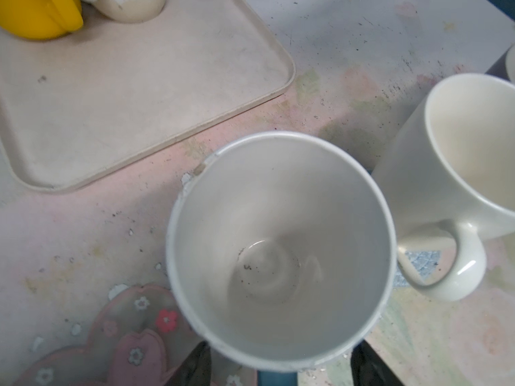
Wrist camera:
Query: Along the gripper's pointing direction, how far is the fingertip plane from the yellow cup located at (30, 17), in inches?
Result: 8 inches
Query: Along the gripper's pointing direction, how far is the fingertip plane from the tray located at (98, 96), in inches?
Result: 7 inches
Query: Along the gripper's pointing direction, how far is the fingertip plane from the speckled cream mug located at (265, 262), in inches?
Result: 3 inches
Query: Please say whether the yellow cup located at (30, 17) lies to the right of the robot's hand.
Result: no
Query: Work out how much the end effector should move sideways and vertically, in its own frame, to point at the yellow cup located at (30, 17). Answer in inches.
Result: left by 9 inches, up by 6 inches
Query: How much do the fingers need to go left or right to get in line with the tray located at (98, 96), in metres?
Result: left by 0.17 metres
